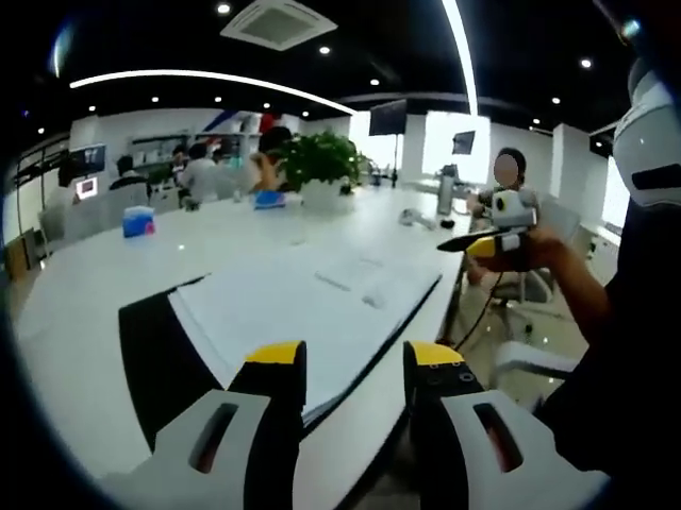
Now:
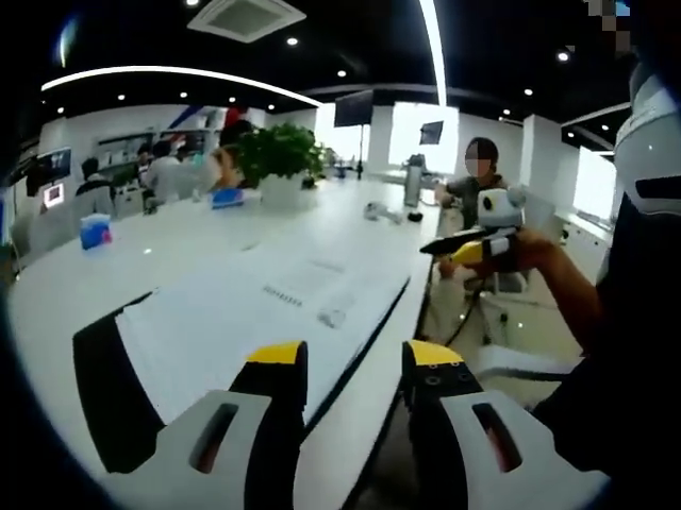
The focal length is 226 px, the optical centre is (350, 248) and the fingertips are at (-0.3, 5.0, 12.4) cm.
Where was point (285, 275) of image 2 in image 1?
[327, 271]
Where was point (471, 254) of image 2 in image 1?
[484, 248]
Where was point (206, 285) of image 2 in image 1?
[257, 273]
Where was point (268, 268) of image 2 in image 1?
[311, 263]
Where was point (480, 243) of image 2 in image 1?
[492, 239]
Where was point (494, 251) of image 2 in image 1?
[505, 247]
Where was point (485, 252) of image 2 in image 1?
[497, 247]
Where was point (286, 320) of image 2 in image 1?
[327, 309]
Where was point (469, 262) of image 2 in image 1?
[482, 256]
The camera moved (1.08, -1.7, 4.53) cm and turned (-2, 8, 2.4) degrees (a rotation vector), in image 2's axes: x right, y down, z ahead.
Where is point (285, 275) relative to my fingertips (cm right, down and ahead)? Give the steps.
Same point in image 1: (327, 271)
Lens distortion: too large to triangulate
Depth by eye ~ 33.4 cm
Right of the camera ~ -9.9 cm
Down from the camera ~ 4.2 cm
From the fingertips = (right, down, depth) - fingertips = (-9.9, 4.2, 33.4) - (-0.3, 5.0, 12.4) = (-9.6, -0.8, 21.0) cm
Would the fingertips close on that exact spot? no
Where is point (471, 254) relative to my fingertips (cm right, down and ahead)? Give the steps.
Same point in image 1: (484, 248)
Lens distortion: too large to triangulate
Depth by eye ~ 27.3 cm
Right of the camera ~ 16.4 cm
Down from the camera ~ 0.8 cm
From the fingertips = (right, down, depth) - fingertips = (16.4, 0.8, 27.3) - (-0.3, 5.0, 12.4) = (16.7, -4.2, 14.9) cm
Would the fingertips close on that exact spot? no
